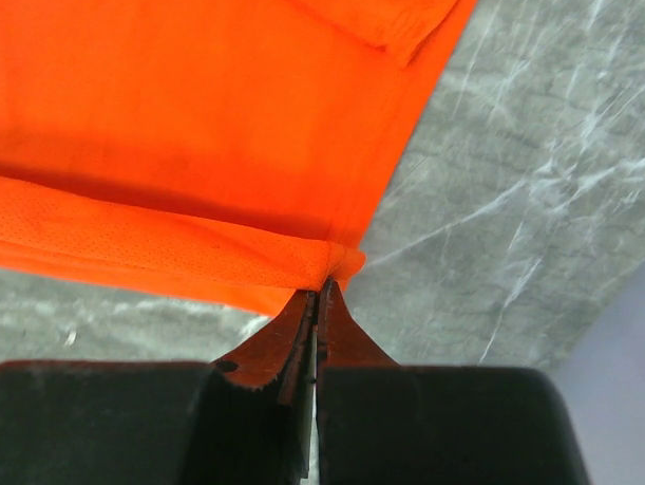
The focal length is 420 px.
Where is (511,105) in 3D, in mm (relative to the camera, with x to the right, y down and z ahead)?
(86, -63, 185)

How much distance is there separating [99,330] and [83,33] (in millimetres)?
136

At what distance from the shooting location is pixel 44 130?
0.174 metres

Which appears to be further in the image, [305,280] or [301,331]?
[305,280]

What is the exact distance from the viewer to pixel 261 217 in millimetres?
195

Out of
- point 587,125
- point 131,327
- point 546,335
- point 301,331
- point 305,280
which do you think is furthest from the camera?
point 546,335

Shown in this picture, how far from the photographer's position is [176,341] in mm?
218

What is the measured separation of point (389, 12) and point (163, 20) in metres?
0.088

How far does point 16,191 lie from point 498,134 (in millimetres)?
209

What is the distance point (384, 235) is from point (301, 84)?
8.0cm

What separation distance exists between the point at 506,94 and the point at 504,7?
0.035 meters

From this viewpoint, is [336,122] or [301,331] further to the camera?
[336,122]

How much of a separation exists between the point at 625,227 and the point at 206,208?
216 mm

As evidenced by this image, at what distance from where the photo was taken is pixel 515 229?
8.25 inches

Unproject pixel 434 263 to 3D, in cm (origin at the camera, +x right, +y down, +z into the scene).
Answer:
(5.8, 1.1, 21.3)

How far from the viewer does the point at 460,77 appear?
0.179 metres

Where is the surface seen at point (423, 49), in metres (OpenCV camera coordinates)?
(0.043, -0.081, 0.172)

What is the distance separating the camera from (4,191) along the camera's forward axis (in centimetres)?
16.9

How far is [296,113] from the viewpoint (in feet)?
0.582

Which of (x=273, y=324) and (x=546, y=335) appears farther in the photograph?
(x=546, y=335)

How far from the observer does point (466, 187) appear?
198mm

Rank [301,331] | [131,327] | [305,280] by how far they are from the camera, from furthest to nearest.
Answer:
[131,327] → [305,280] → [301,331]

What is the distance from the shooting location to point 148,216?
0.564ft
